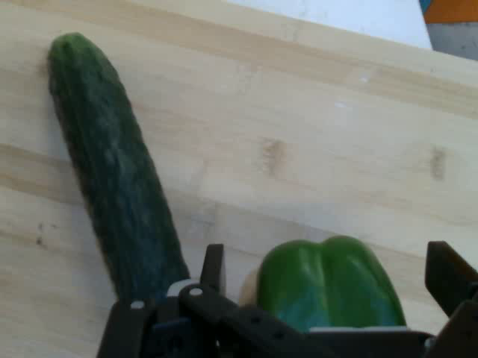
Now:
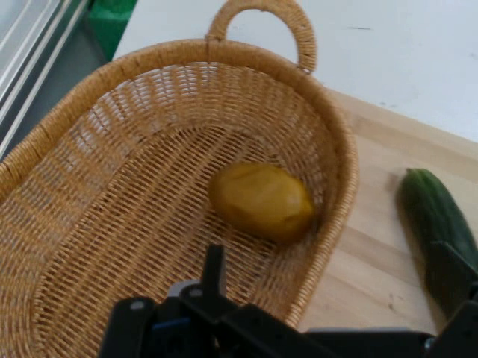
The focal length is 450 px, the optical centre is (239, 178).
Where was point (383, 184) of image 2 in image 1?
[36, 66]
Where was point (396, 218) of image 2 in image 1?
[53, 112]
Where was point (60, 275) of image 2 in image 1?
out of view
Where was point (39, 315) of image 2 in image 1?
out of view
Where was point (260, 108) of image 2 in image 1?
out of view
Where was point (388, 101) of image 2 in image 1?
out of view
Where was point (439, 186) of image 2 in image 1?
[84, 53]
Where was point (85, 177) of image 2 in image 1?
out of view
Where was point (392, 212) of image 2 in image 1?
[48, 105]
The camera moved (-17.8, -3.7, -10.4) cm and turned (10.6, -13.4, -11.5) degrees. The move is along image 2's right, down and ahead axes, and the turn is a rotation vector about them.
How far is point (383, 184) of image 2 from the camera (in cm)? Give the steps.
In image 1: (36, 66)
Lens distortion: small
Corrected for the turn = (36, 66) rotated by (-10.6, 13.4, 11.5) degrees = (172, 131)
Shift in x = 172 − 383 = -211 px
Pixels from centre = 172 − 239 = -67 px
Depth = (focal length × move right − pixels from centre × move ahead) ÷ shift = (450 × (-17.8) − (-67) × (-10.4)) ÷ (-211) = (-8010 − 696.8) ÷ (-211) = -8706.8 ÷ (-211) = 41.3 cm
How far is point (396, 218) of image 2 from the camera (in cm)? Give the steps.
In image 1: (53, 112)
Lens distortion: small
Corrected for the turn = (53, 112) rotated by (-10.6, 13.4, 11.5) degrees = (176, 174)
Shift in x = 176 − 396 = -220 px
Pixels from centre = 176 − 239 = -63 px
Depth = (focal length × move right − pixels from centre × move ahead) ÷ shift = (450 × (-17.8) − (-63) × (-10.4)) ÷ (-220) = (-8010 − 655.2) ÷ (-220) = -8665.2 ÷ (-220) = 39.4 cm
